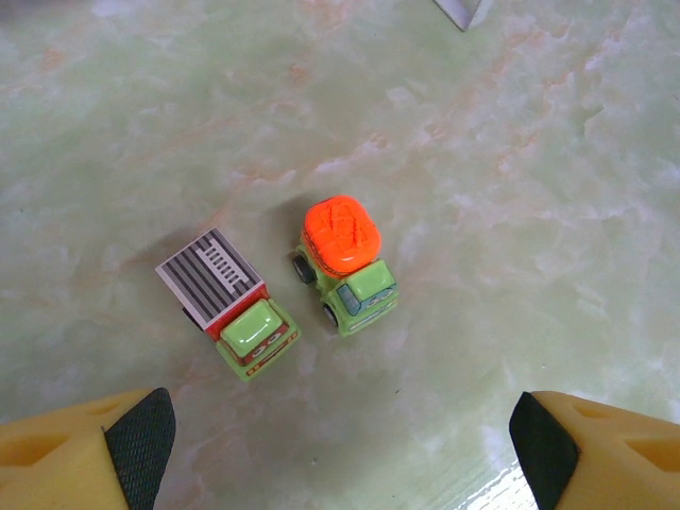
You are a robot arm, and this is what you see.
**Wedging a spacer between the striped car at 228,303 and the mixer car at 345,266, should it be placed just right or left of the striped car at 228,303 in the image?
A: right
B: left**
A

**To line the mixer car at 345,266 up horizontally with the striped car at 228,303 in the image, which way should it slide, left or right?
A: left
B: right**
A

